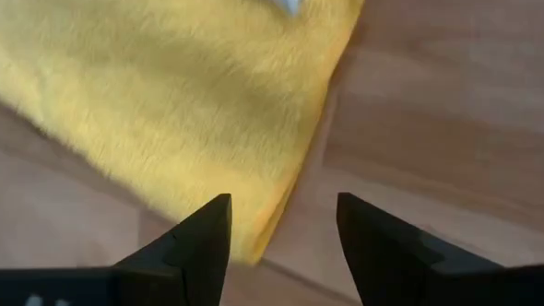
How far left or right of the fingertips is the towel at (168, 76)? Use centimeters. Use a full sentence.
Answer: I need to move sideways to line up with the towel at (168, 76), and the move is 5.7cm left.
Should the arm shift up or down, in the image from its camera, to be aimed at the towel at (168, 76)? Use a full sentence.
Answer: Aiming the end effector at the towel at (168, 76) requires, in the camera image, a move up.
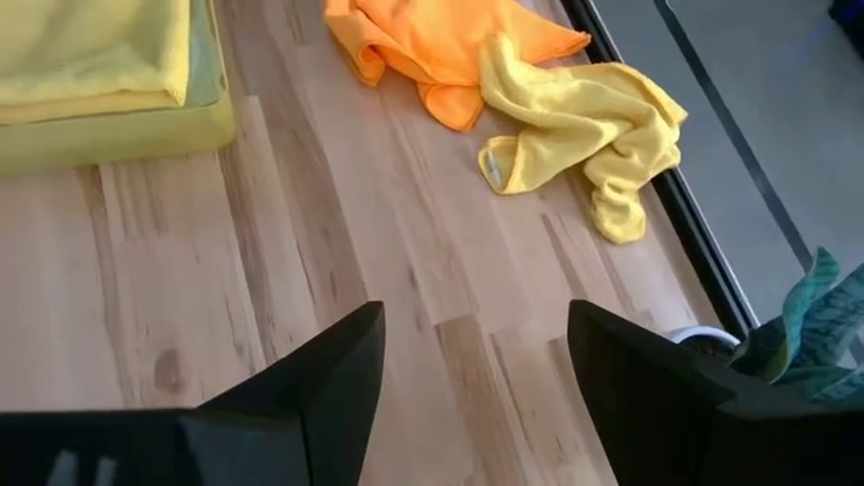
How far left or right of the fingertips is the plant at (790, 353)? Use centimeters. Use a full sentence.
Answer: I need to move sideways to line up with the plant at (790, 353), and the move is 16.4cm right.
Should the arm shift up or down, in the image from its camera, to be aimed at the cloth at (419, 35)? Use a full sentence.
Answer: Aiming the end effector at the cloth at (419, 35) requires, in the camera image, a move up.
